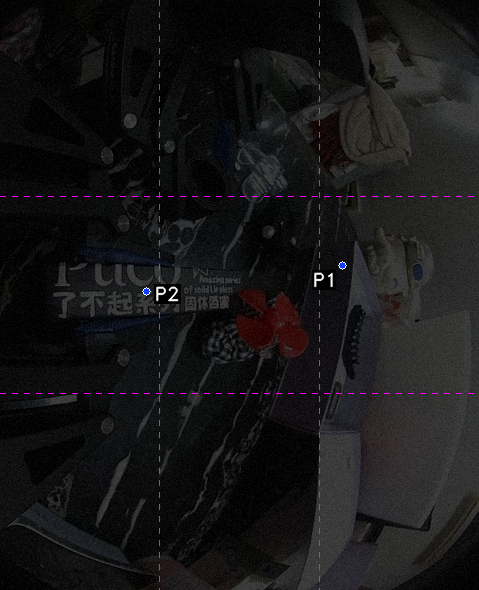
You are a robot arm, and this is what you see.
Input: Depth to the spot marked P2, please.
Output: 104 mm
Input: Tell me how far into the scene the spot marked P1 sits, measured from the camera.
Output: 237 mm
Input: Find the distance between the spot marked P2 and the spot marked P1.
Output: 219 mm
